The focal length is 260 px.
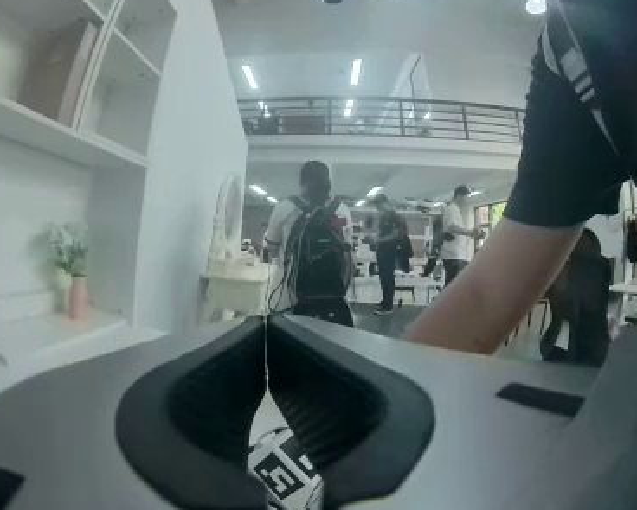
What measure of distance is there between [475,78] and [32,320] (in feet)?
22.317

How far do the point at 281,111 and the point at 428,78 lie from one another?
3.075 meters

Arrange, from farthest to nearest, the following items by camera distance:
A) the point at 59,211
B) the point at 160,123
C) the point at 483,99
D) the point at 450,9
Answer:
1. the point at 483,99
2. the point at 450,9
3. the point at 160,123
4. the point at 59,211

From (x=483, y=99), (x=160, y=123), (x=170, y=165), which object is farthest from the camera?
(x=483, y=99)

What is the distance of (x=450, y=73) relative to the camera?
4.409 meters

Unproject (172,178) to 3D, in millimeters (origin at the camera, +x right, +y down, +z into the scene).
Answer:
(-808, -404, 1255)

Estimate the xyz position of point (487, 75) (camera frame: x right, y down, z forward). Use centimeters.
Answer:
(377.6, -346.0, 440.7)

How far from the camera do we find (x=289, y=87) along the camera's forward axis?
468.3cm

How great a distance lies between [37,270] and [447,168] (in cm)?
515.9

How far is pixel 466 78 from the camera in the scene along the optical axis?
442.3 centimetres

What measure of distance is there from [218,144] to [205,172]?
427 millimetres

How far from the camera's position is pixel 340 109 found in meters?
4.713

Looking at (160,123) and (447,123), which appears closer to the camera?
(160,123)

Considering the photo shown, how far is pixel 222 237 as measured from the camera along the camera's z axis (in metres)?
2.084

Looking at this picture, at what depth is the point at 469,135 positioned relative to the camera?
4.500 meters

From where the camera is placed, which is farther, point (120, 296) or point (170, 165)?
point (170, 165)

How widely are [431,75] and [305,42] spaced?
2632 millimetres

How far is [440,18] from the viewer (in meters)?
3.673

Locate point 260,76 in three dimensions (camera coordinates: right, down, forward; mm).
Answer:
(-1090, -3708, 4533)

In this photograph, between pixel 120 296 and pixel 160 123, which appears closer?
pixel 120 296

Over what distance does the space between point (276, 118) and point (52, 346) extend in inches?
199.95

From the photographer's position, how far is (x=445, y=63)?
14.314 feet

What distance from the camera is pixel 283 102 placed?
4.694 metres
